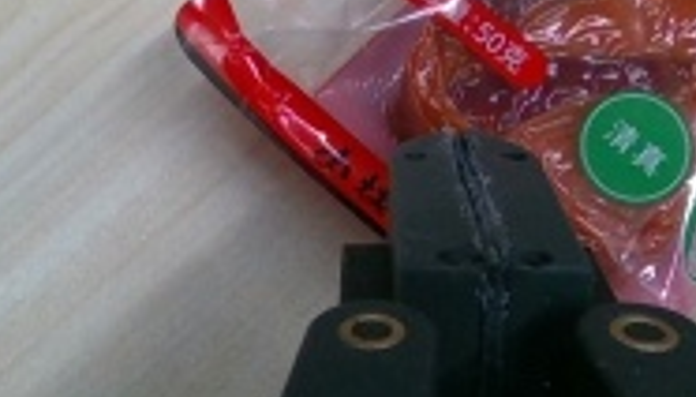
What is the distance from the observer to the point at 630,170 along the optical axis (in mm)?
128

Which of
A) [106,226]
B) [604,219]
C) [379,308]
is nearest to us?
[379,308]

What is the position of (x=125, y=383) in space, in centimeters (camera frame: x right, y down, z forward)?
(-3.6, 3.0, 13.7)

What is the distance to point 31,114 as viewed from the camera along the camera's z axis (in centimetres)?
15.0

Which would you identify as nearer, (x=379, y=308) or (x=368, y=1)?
(x=379, y=308)

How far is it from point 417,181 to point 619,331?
30 millimetres

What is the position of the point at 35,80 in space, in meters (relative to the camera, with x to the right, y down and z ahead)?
(-0.057, -0.022, 0.151)

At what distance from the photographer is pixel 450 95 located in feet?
0.416

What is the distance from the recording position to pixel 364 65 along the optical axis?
0.493ft

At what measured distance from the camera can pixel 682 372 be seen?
0.065m

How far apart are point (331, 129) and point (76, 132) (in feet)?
0.161

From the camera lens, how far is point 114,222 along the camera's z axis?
144mm

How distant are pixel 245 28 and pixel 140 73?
0.070 feet

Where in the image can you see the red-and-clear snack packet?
(638, 20)

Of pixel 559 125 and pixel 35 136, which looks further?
pixel 35 136

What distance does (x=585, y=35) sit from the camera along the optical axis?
5.41 inches

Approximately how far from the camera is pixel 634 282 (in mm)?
122
